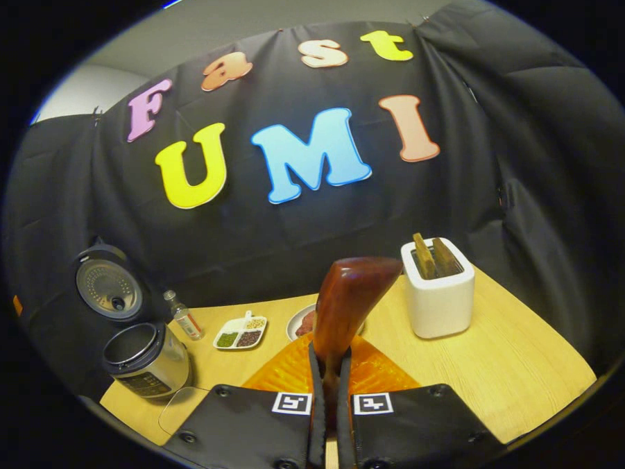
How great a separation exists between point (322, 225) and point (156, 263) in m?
0.787

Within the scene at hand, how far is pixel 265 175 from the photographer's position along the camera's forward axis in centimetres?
76.0

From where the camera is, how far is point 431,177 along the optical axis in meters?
0.730

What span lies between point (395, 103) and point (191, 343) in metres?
1.224

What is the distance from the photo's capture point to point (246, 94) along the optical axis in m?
0.692

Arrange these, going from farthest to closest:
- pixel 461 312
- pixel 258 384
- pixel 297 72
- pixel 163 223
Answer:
pixel 163 223, pixel 297 72, pixel 461 312, pixel 258 384

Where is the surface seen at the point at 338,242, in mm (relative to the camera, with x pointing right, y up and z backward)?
(93, -33, -800)

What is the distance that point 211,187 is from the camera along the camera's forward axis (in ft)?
2.493

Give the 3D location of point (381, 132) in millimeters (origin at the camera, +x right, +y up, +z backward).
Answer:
(244, 426, -707)

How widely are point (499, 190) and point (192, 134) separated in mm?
1281

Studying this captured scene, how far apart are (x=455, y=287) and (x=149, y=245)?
1.117 meters

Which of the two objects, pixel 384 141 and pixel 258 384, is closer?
pixel 258 384

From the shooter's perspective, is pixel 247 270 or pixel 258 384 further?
pixel 247 270

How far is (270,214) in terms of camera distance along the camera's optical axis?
0.789m

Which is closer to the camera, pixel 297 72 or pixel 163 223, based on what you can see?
pixel 297 72

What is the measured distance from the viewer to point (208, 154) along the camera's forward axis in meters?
0.735

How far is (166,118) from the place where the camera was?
72.1 centimetres

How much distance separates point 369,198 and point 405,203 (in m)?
0.140

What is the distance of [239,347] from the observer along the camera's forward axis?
50.9 centimetres

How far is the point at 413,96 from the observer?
0.658m

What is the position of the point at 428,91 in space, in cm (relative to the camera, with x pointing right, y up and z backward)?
(46.6, 69.1, -64.7)

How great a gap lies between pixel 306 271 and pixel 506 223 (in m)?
0.852

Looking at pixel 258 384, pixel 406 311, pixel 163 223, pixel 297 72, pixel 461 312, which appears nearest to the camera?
pixel 258 384
